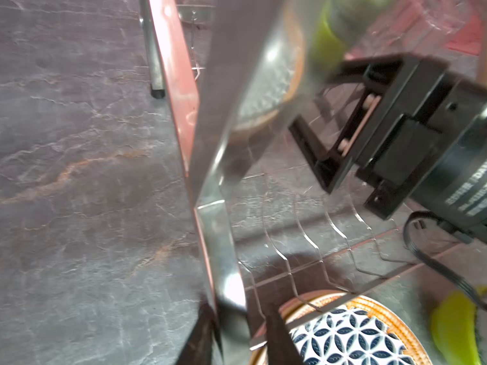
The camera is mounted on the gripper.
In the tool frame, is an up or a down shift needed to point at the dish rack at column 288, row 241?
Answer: down
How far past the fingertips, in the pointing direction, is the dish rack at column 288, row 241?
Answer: 13.6 centimetres
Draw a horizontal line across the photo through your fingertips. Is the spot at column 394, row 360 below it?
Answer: yes
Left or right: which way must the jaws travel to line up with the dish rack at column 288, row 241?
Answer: right
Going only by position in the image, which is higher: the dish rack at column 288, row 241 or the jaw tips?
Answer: the dish rack at column 288, row 241
